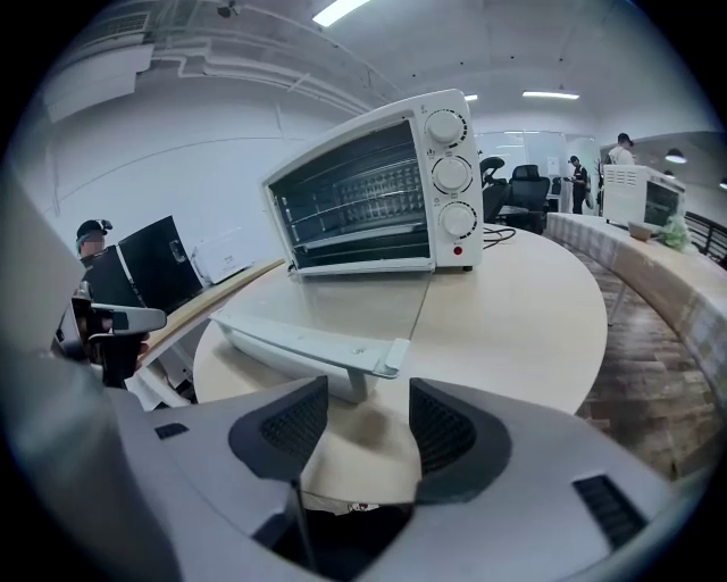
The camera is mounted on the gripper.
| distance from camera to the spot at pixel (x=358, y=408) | 139 millimetres |
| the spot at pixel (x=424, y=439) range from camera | 83 millimetres |
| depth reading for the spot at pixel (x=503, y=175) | 3469 millimetres |
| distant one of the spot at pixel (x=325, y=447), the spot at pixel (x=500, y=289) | The spot at pixel (x=500, y=289) |
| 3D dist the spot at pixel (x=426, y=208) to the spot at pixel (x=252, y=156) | 2628 millimetres |
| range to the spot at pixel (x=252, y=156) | 1598 millimetres |
